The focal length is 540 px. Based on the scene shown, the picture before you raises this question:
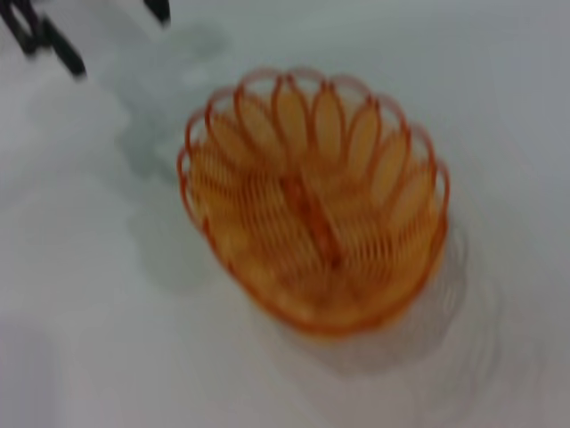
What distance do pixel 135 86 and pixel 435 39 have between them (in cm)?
25.2

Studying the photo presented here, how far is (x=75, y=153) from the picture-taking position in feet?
1.346

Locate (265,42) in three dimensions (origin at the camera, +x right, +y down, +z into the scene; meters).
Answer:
(-0.022, -0.151, 0.473)

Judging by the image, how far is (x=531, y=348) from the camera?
282mm

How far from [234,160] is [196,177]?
35mm

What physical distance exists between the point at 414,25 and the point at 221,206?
25.7cm

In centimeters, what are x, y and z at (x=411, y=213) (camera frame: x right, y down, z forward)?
(6.8, -0.1, 30.4)

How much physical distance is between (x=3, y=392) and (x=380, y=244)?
223 mm

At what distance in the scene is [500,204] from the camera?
0.341 meters

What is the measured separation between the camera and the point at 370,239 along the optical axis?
31.2 centimetres

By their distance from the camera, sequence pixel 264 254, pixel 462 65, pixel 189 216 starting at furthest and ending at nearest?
1. pixel 462 65
2. pixel 189 216
3. pixel 264 254

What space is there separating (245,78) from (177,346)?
9.25 inches

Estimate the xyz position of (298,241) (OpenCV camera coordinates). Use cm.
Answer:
(0.4, 1.5, 31.8)

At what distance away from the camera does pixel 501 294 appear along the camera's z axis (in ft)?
0.994

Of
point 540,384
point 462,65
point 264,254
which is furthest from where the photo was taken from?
point 462,65

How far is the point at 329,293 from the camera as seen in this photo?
0.956 feet

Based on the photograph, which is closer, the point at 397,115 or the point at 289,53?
the point at 397,115

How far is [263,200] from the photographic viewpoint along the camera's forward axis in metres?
0.339

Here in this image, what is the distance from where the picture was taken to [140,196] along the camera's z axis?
0.377 metres

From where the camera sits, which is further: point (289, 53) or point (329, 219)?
point (289, 53)

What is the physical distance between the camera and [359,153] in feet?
1.113

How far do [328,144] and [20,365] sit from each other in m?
0.225

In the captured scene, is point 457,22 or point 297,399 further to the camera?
point 457,22
